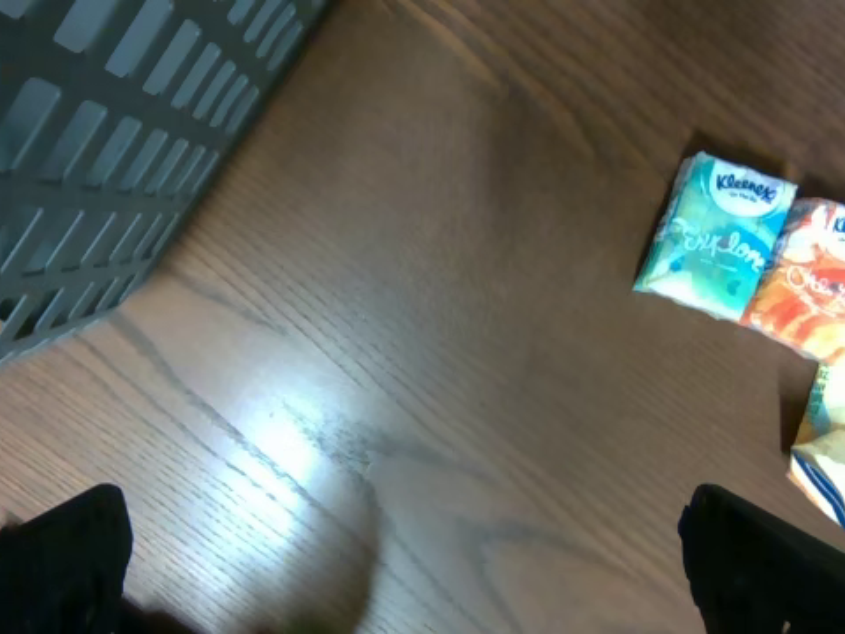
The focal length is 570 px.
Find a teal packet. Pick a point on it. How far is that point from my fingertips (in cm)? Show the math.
Where the fingertips would meet: at (393, 520), depth ≈ 9.5 cm
Teal packet: at (731, 203), depth ≈ 28.1 cm
Ahead = object depth - fingertip depth = 28.1 - 9.5 = 18.6 cm
Right of the fingertips ≈ 16.6 cm
Down from the fingertips ≈ -9.1 cm
Total distance = √(ahead² + right² + down²) = √(18.6² + 16.6² + (-9.1)²) = 26.5 cm
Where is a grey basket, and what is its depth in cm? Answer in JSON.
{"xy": [41, 117], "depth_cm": 15.2}
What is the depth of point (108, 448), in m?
0.341
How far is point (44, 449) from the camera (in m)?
0.343
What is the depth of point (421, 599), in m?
0.345
